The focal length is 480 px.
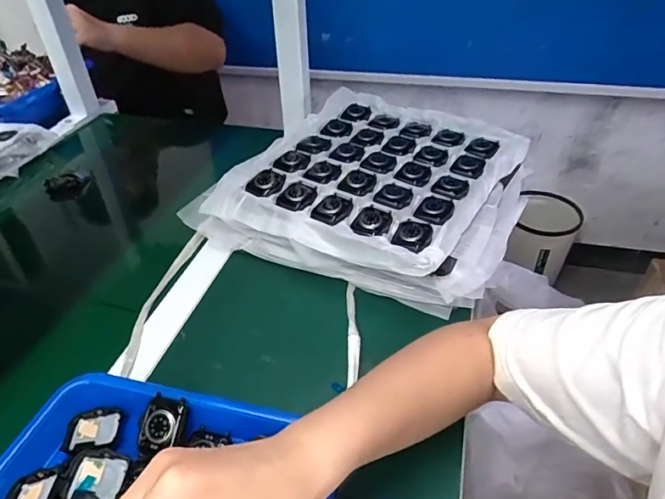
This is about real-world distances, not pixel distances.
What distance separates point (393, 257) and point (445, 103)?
683 millimetres

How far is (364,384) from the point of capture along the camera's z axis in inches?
12.61

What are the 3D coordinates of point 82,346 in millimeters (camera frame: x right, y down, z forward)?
(-520, 202, 1001)

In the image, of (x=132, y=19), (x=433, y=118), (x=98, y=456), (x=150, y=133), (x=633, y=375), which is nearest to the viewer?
(x=633, y=375)

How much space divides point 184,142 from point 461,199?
2.917 ft

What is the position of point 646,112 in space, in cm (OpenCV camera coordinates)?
(70.3, -30.7, 107.6)

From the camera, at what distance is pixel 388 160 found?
1.902ft

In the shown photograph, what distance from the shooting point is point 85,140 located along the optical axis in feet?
2.977

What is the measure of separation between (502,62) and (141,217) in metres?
0.954

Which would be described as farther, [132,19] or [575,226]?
[575,226]

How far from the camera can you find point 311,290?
53.9 centimetres

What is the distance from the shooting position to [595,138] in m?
1.111

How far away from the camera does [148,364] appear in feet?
1.498

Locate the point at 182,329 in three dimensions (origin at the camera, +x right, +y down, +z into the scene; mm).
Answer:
(-153, 82, 490)

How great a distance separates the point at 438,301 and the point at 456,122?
253mm

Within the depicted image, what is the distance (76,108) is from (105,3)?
35.9 centimetres

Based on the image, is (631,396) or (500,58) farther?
(500,58)

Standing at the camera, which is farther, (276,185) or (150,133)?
(150,133)

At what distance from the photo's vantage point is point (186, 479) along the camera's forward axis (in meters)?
0.219

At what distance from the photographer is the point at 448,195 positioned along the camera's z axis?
0.531m

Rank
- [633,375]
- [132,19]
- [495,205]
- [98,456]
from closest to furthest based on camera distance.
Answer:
1. [633,375]
2. [98,456]
3. [495,205]
4. [132,19]

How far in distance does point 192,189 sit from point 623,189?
1113 mm

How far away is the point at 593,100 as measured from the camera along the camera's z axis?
104.8cm
